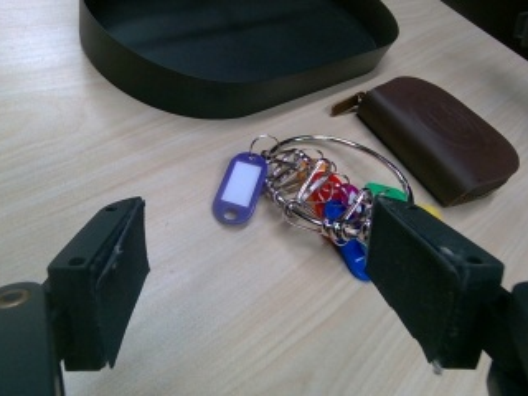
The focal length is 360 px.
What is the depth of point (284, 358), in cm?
15.3
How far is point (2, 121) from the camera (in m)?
0.180
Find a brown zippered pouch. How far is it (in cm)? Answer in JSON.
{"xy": [452, 150], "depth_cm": 23.8}
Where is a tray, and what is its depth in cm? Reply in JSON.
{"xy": [213, 58], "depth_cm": 26.3}
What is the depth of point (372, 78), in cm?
32.1
